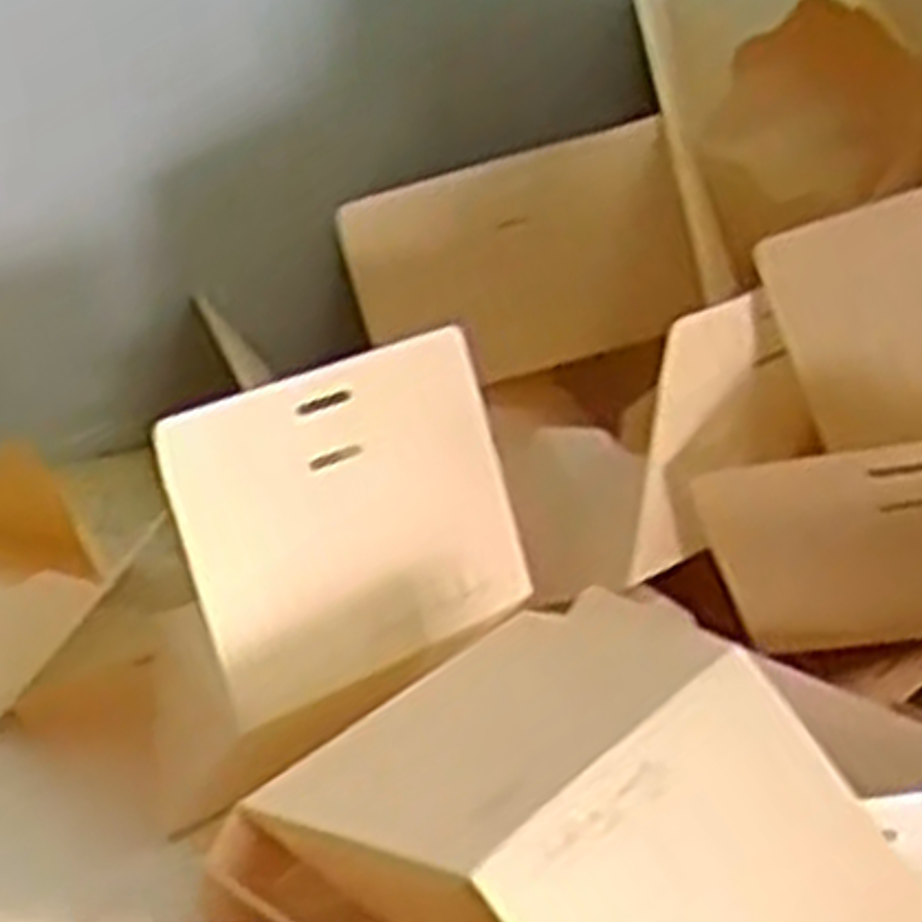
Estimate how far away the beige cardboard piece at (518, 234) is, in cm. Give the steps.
Edges: (357, 307), (684, 216)
True span ≈ 12.9 cm
Apparent span = sqrt((684 - 357)^2 + (307 - 216)^2) = 339 px
Focal length ≈ 1730 px
Depth = focal length * true span / apparent span = 1730 * 12.9 / 339 = 65.8 cm
